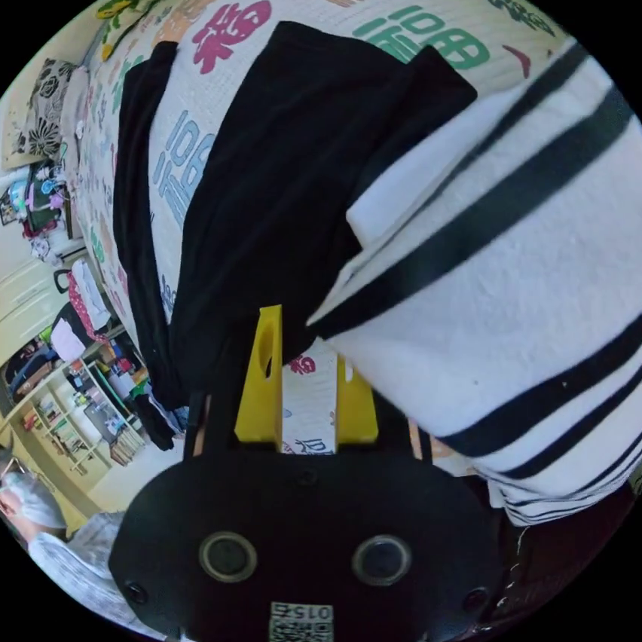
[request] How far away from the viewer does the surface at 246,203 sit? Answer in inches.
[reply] 6.1 inches from the camera.
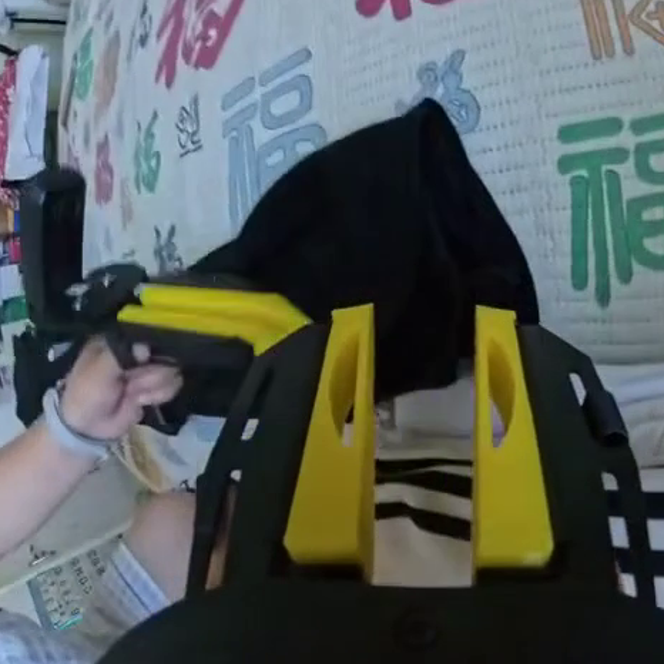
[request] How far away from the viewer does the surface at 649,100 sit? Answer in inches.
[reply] 5.0 inches from the camera.
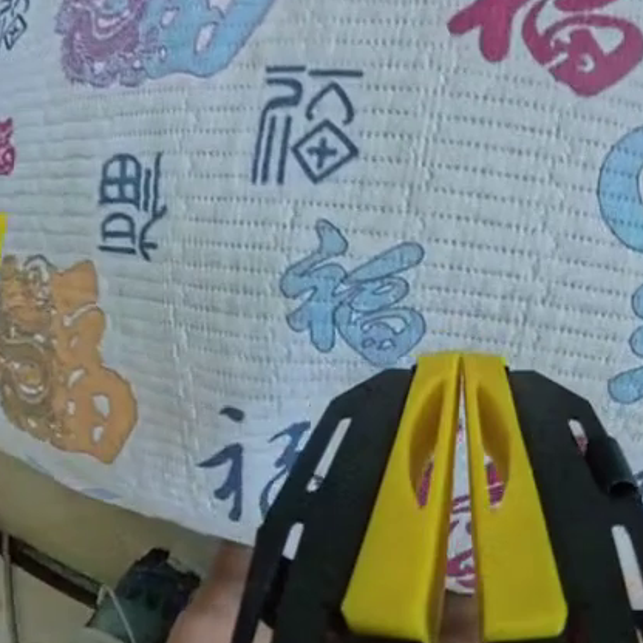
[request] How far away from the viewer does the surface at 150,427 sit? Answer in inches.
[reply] 11.7 inches from the camera.
